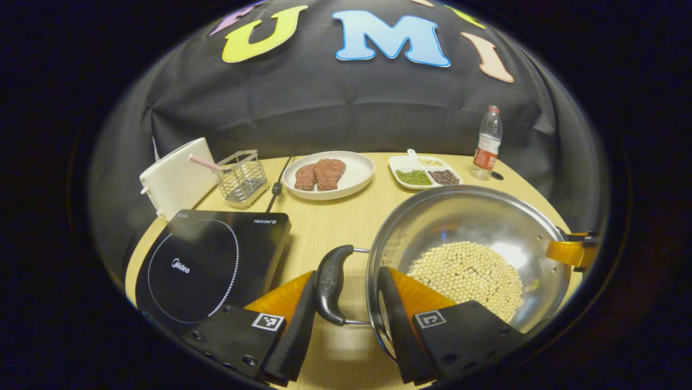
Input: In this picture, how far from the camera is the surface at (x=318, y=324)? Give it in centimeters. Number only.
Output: 14.3
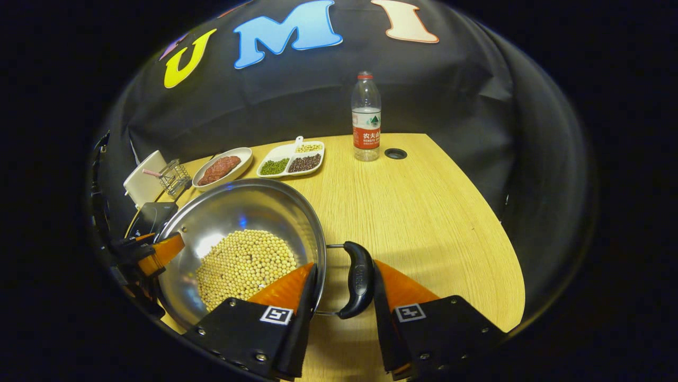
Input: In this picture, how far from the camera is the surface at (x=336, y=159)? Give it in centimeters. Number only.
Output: 38.5
